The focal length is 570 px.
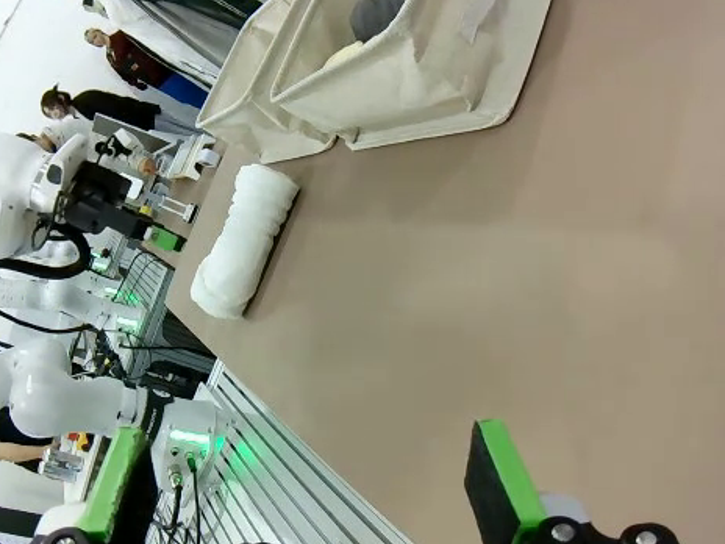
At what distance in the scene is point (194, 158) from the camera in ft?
6.861

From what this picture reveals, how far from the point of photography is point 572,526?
0.094 m

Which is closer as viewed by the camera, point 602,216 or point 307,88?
point 602,216

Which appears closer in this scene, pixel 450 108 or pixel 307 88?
pixel 450 108

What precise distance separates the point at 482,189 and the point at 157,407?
77.8 centimetres

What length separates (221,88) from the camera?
888 mm

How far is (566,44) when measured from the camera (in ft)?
1.396

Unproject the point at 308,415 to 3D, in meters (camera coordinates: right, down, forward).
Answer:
(-0.051, 0.138, 0.533)

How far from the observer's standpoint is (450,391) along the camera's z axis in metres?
0.393

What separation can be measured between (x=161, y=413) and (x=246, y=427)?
0.173 m

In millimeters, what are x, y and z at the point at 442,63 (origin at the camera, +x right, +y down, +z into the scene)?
(64, -162, 418)

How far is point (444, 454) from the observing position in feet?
1.220

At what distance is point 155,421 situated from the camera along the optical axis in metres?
0.969

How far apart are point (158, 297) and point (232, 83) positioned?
4.111 feet

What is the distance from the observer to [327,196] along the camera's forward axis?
689mm

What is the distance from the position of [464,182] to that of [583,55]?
147 mm

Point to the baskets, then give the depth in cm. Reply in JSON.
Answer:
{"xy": [407, 47], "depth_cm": 40.1}

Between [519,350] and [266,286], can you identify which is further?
[266,286]
